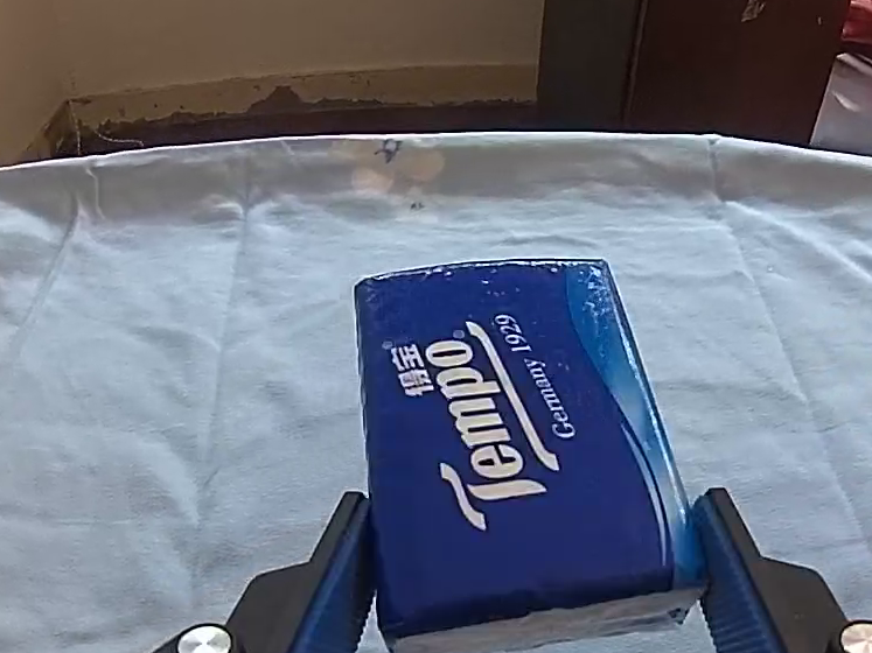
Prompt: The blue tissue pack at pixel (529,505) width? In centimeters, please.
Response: Probably around 5.0 centimeters.

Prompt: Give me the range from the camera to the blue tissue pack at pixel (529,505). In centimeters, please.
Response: 10.9 centimeters or so.

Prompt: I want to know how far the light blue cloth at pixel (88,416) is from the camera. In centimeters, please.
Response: Approximately 20.6 centimeters.

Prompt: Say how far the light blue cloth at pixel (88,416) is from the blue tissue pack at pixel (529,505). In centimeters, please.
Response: Around 17.8 centimeters.

